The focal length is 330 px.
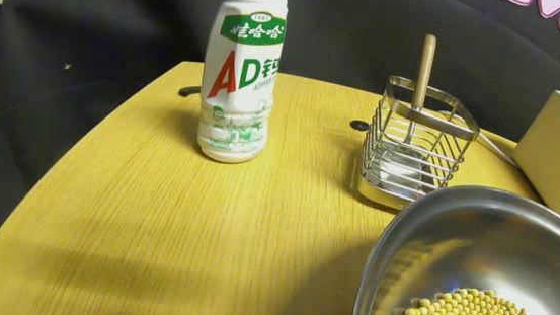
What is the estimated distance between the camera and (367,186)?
25.7cm

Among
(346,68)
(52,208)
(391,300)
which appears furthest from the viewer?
(346,68)

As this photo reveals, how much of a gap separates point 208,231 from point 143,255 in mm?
46

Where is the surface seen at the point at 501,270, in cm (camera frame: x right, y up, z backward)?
(16.6, -8.6, -19.0)

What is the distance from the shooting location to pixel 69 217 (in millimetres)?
187

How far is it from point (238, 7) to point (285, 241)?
189mm

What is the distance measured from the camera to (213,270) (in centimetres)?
17.7

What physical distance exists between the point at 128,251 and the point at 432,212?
0.182 m

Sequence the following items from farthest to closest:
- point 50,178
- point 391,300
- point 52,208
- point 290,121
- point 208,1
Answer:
point 208,1 → point 290,121 → point 50,178 → point 52,208 → point 391,300

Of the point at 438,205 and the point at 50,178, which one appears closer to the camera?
the point at 438,205

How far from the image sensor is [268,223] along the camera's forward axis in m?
0.221

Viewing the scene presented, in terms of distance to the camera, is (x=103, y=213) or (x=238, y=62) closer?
(x=103, y=213)

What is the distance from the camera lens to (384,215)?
255mm

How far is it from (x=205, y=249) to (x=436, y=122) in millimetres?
179

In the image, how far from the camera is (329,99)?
46.2 cm

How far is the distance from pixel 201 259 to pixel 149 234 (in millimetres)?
40

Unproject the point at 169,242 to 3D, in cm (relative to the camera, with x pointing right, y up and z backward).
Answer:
(-6.9, -5.6, -18.9)

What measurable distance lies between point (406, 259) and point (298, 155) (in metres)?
0.163

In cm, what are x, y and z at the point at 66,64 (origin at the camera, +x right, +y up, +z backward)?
(-41.0, 24.0, -51.1)

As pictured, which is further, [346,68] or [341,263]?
[346,68]

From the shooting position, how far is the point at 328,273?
0.190 m

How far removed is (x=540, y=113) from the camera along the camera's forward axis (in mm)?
399

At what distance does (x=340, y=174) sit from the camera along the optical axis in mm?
294
